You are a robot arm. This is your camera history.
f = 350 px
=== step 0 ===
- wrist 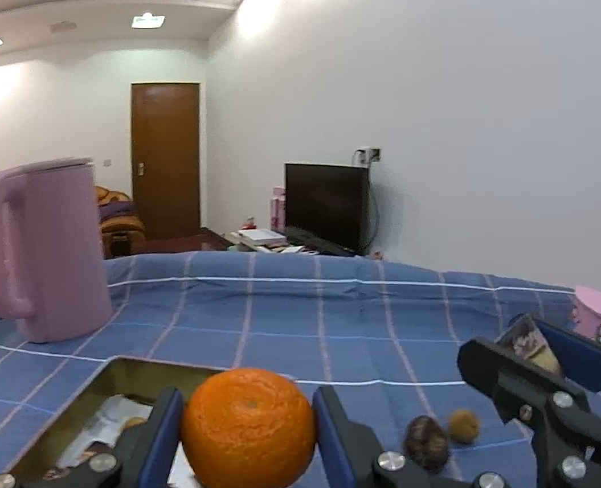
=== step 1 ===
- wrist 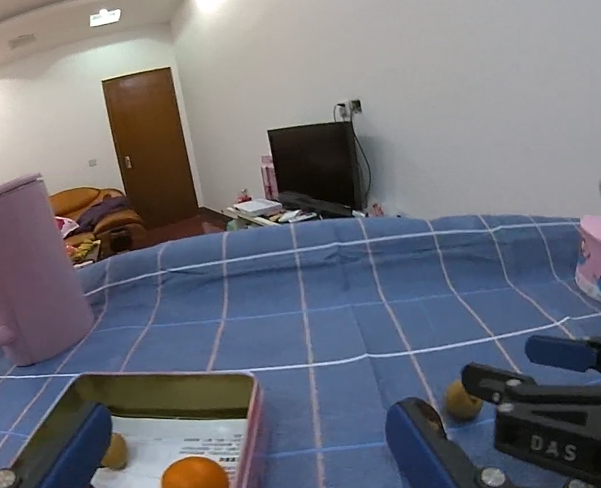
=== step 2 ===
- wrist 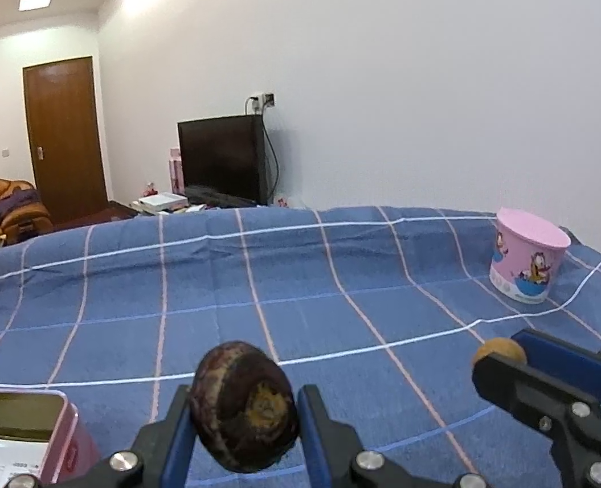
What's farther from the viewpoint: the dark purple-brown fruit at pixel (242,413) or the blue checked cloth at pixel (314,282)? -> The blue checked cloth.
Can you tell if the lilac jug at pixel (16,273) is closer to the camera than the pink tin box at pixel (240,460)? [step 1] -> No.
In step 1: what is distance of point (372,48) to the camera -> 1443 millimeters.
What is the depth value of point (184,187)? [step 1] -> 4320 millimeters.
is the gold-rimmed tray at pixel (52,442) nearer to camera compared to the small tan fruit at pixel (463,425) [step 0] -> Yes.
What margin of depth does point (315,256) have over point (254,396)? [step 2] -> 284 millimeters.
